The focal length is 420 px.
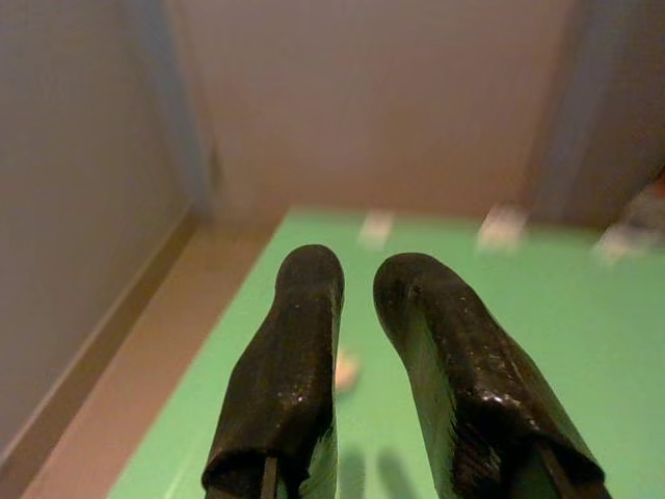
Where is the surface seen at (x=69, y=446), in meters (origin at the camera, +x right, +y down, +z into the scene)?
(-0.541, 0.410, 0.852)

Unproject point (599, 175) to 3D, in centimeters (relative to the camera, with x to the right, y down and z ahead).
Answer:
(66.8, -17.9, 104.6)

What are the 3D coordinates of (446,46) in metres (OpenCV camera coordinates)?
(0.253, -0.448, 0.932)

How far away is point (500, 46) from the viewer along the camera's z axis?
91.9cm

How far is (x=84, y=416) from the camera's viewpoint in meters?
0.890

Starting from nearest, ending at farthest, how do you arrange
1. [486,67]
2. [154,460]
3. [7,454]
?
[154,460] → [7,454] → [486,67]

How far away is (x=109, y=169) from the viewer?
94.8 cm

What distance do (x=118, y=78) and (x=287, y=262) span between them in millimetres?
1073

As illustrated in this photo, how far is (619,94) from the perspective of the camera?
93.9cm

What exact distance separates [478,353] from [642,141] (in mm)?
1196

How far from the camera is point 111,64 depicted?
937 mm

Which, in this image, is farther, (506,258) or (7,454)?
(7,454)

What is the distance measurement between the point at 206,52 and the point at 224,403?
1117 millimetres

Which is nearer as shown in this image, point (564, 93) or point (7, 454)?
point (7, 454)

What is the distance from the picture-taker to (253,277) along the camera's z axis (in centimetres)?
43.4

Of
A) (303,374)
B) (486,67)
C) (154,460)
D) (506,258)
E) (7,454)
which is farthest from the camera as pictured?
(486,67)

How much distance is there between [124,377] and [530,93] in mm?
1138

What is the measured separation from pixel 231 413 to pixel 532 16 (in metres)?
1.067

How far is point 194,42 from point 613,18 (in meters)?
0.934

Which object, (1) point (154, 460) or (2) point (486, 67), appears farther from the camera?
(2) point (486, 67)

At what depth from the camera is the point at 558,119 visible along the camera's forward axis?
98.4 cm

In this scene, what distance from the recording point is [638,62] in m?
0.906

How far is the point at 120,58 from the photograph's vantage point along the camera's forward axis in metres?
0.963
